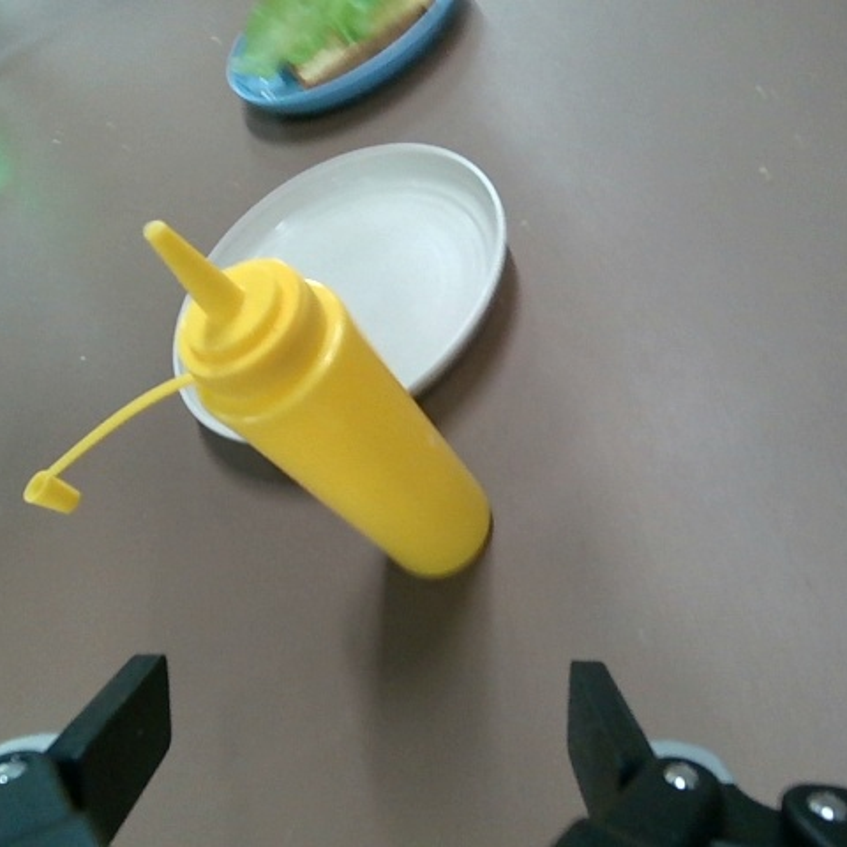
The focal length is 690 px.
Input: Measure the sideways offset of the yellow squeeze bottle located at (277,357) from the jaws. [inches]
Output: left by 0.9
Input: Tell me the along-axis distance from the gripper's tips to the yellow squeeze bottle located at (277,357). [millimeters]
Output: 9
